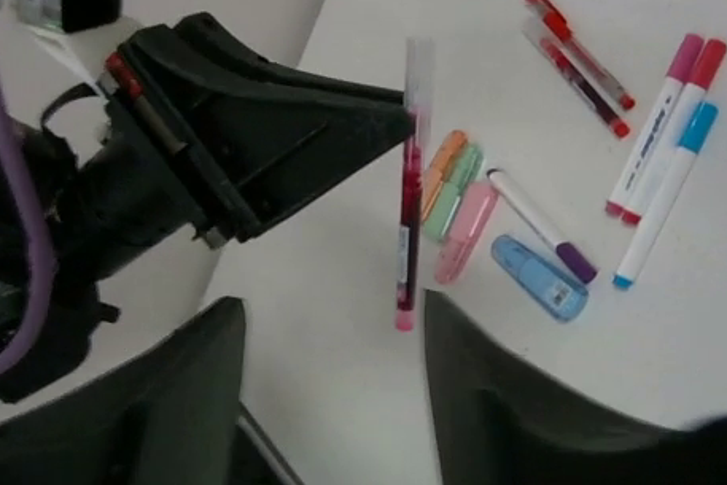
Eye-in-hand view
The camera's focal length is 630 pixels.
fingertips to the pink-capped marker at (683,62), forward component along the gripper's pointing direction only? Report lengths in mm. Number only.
246
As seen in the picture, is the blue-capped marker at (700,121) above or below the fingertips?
Above.
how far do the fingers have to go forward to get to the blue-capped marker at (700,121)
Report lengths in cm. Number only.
20.6
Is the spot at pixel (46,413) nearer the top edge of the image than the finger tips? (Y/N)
N.
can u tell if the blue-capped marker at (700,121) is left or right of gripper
right
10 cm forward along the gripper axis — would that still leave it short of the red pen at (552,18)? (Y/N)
Y.
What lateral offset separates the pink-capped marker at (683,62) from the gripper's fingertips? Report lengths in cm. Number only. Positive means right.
21.1
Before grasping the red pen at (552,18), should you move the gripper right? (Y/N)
Y.
